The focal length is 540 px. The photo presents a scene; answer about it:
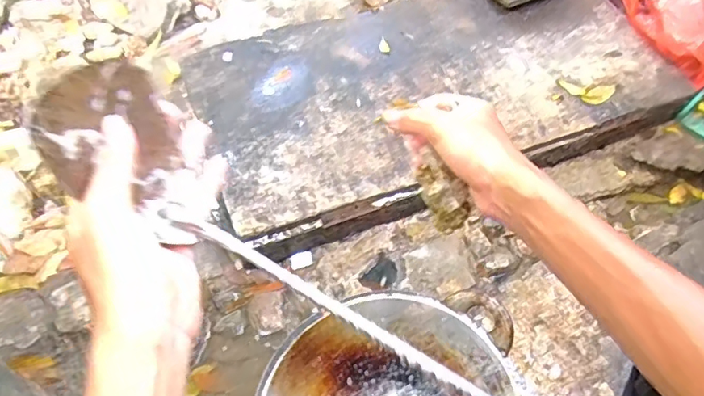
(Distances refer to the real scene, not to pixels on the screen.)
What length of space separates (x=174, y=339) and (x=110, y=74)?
0.159 m

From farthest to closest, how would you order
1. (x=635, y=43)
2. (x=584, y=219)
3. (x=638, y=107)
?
(x=635, y=43) → (x=638, y=107) → (x=584, y=219)

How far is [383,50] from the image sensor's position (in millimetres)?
1081

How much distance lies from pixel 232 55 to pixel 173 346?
0.869 meters

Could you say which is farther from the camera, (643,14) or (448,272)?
(643,14)

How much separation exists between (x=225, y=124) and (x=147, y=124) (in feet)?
2.096

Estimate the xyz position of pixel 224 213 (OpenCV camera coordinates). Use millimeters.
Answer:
(-198, 25, 867)

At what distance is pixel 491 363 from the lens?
0.727m

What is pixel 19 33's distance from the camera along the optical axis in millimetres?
1237

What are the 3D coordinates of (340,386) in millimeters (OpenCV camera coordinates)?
(-16, 262, 752)

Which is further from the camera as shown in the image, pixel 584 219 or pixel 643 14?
pixel 643 14

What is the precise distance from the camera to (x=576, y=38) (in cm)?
107.6

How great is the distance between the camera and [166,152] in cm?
36.9

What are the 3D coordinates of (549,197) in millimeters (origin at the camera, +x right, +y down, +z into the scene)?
(132, 0, 356)

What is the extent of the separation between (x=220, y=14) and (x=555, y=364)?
3.348 ft

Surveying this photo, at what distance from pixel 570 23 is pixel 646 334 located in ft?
3.083

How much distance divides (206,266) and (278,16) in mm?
640

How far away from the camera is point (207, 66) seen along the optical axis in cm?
106.4

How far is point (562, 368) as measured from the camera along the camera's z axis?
77.4 centimetres

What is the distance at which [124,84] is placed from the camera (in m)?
0.343

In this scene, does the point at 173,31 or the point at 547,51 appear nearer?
the point at 547,51

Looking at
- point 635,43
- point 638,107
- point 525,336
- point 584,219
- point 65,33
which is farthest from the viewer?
point 65,33

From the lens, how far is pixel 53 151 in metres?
0.298
